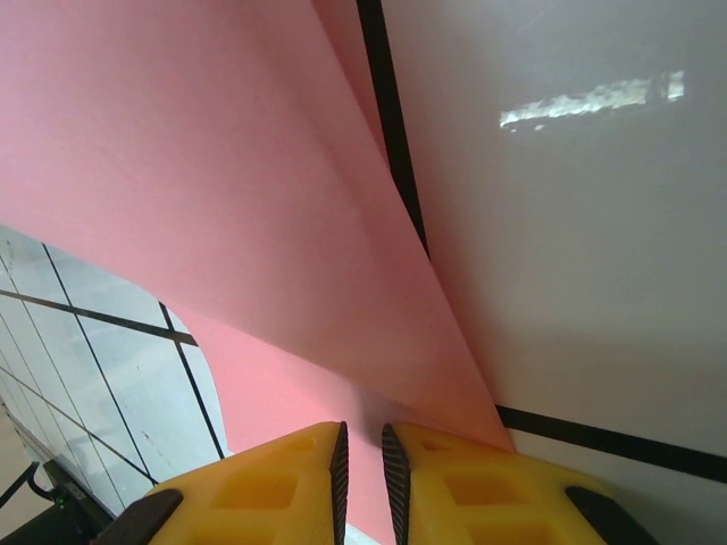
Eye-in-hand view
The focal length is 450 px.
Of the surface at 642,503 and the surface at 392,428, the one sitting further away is the surface at 392,428.
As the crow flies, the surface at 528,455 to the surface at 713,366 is 0.031 meters.
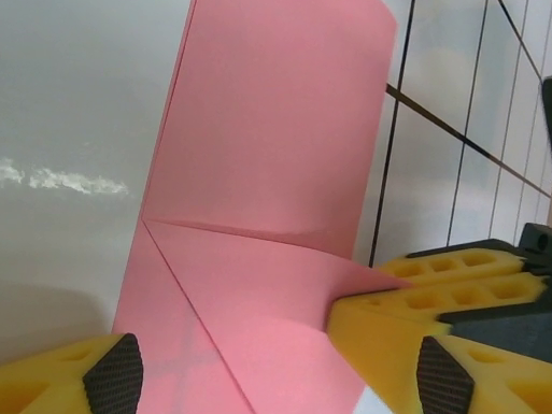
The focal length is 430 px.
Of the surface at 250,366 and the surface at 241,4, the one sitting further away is the surface at 250,366.
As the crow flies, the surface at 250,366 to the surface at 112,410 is 0.060 meters.
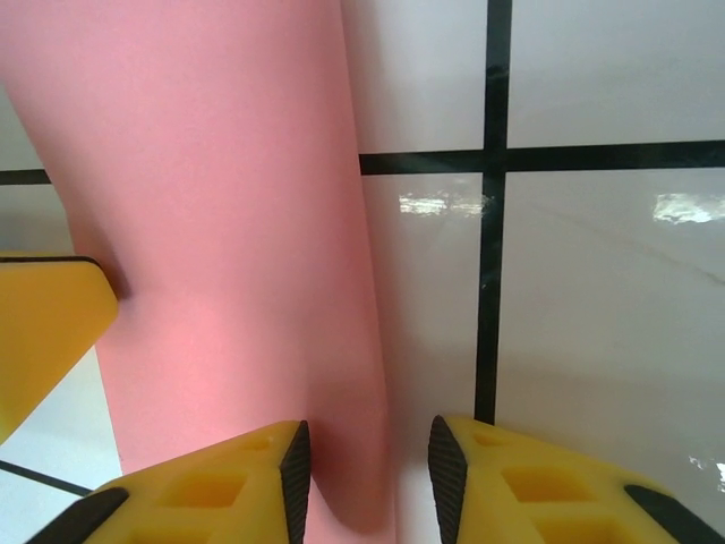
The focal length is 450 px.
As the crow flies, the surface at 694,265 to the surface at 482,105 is 0.042 meters.
